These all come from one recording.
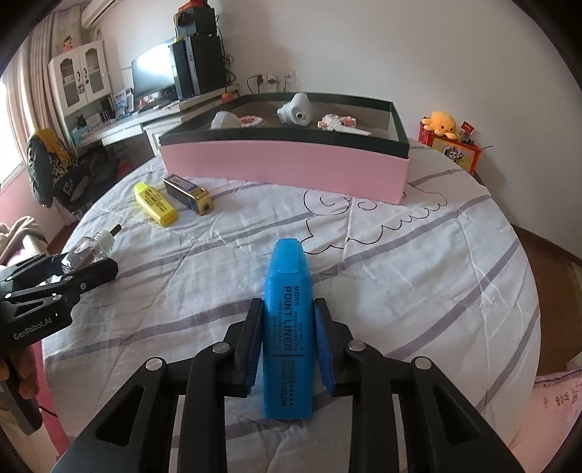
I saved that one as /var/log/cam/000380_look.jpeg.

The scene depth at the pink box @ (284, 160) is 19 cm.
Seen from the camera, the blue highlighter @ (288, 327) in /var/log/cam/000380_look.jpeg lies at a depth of 10 cm.
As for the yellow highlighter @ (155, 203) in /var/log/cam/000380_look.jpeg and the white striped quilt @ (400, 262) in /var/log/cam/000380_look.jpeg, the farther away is the yellow highlighter.
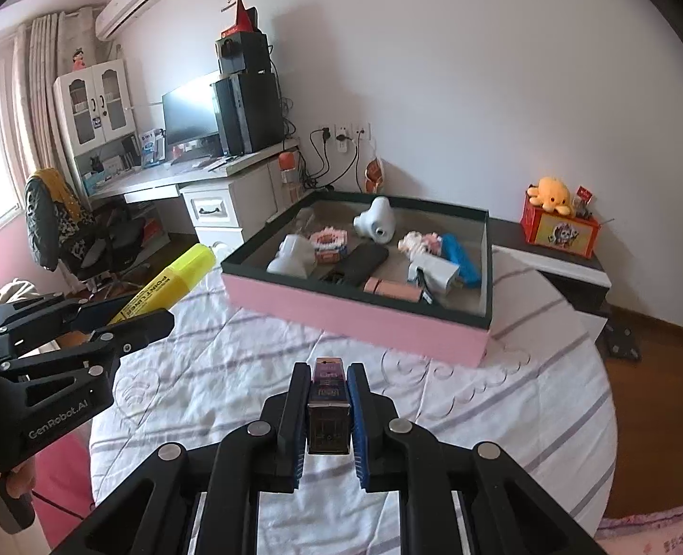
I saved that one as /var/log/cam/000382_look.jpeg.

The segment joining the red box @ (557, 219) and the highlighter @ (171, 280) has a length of 121 cm.
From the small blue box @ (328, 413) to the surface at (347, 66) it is 137 cm.
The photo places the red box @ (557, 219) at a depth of 89 cm.
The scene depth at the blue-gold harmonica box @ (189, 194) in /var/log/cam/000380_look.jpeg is 18 cm.
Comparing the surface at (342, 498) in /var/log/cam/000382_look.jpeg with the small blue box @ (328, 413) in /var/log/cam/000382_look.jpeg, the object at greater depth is the surface at (342, 498) in /var/log/cam/000382_look.jpeg.
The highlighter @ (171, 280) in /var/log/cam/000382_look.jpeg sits 15 cm from the camera.
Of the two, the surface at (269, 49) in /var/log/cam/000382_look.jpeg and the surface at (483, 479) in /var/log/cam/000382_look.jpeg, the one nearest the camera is the surface at (483, 479) in /var/log/cam/000382_look.jpeg.
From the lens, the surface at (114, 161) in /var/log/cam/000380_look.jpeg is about 140 cm away.
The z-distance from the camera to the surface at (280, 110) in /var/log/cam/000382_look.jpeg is 120 cm.
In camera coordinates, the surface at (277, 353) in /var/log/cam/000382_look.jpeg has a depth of 27 cm.
